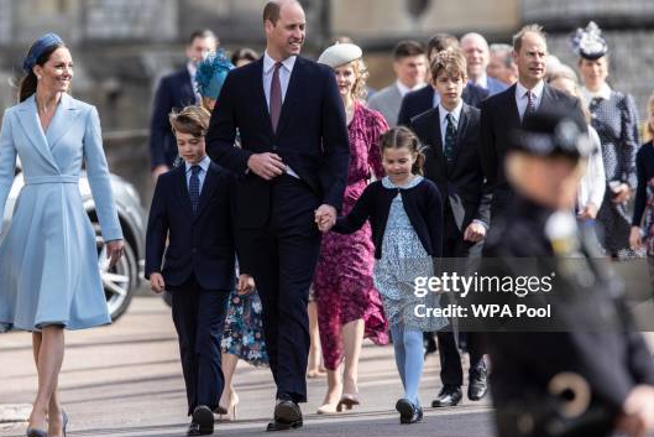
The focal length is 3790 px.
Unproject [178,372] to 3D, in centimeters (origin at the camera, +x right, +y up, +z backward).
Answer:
(-94, -97, -2397)

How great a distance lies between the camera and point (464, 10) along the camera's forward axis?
63.0 m

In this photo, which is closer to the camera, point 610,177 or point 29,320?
point 29,320

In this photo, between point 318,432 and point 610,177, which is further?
point 610,177

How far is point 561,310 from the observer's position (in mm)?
9125

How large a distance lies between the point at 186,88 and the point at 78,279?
30.7ft

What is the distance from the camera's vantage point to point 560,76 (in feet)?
75.4

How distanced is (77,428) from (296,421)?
1903mm

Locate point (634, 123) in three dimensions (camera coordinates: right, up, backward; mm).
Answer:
(1932, 598, -23793)

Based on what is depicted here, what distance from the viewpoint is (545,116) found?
921 cm

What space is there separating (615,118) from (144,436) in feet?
21.8

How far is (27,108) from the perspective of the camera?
17282mm

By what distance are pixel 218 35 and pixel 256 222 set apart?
4803 cm

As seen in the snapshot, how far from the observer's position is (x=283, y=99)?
695 inches

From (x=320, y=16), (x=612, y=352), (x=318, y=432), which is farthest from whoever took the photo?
(x=320, y=16)

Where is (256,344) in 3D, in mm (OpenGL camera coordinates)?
(-358, -640, -19236)

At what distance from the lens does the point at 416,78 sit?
24232 millimetres

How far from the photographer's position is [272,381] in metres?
22.7

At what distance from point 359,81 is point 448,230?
3.26 ft

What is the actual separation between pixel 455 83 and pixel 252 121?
270 centimetres

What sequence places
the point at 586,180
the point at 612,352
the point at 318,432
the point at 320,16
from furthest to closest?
the point at 320,16 → the point at 586,180 → the point at 318,432 → the point at 612,352

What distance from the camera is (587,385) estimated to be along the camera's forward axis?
8.89m

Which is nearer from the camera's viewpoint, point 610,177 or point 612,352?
point 612,352
